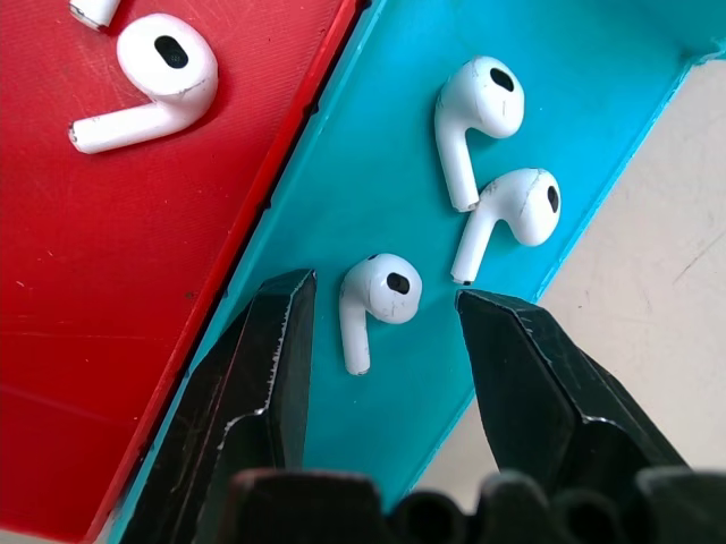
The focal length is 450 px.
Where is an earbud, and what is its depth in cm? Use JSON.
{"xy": [165, 57], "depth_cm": 7.7}
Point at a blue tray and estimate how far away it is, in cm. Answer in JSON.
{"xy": [598, 65], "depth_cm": 10.2}
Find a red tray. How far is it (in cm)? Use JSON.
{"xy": [121, 238], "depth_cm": 9.5}
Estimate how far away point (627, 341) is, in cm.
12.9
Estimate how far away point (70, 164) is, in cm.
9.0
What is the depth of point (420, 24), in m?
0.09
